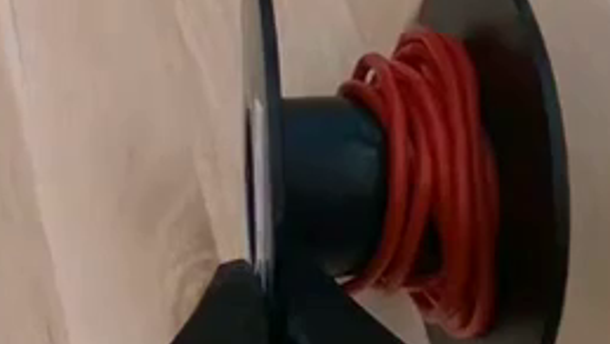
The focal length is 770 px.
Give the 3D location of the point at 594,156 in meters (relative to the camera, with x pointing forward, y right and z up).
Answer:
(0.143, 0.050, 0.003)

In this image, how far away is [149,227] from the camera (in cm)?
17.2

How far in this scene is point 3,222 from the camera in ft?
0.61

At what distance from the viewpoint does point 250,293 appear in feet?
0.29

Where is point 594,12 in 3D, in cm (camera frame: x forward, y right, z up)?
(14.6, 5.1, 2.9)

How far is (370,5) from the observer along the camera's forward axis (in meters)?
0.16

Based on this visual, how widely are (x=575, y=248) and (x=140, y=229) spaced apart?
91 mm

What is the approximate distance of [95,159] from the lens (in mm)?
179

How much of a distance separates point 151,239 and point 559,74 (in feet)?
0.30

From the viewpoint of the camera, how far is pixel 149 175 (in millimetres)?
173

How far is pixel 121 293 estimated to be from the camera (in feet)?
0.57

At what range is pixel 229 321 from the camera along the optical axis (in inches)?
3.19

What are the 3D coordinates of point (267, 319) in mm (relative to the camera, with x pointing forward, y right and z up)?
(84, -4, -16)

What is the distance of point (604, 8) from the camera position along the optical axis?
0.477 feet

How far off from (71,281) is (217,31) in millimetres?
69
